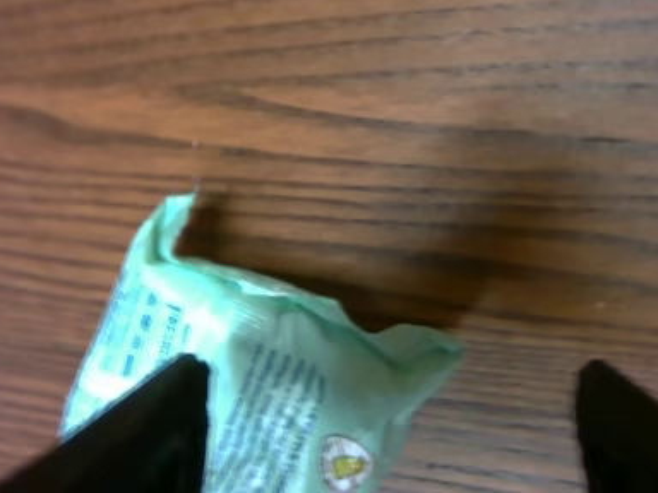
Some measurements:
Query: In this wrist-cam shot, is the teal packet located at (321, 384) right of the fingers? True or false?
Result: false
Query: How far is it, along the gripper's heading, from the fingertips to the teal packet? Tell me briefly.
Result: Looks like 1.0 cm.
